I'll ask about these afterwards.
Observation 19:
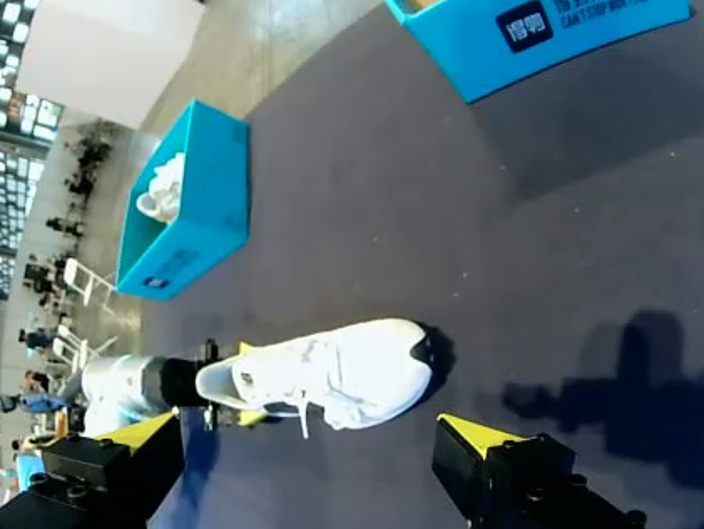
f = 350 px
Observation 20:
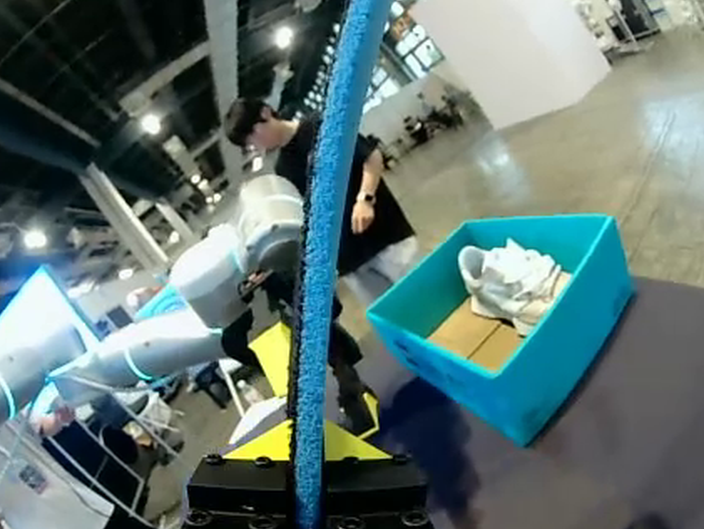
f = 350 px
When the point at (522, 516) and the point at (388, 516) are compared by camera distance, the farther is the point at (522, 516).
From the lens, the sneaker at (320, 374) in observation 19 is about three hundred sixteen millimetres away.
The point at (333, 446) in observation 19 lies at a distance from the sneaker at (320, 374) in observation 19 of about one hundred thirty-five millimetres.
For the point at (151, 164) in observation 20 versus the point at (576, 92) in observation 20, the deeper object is the point at (151, 164) in observation 20.
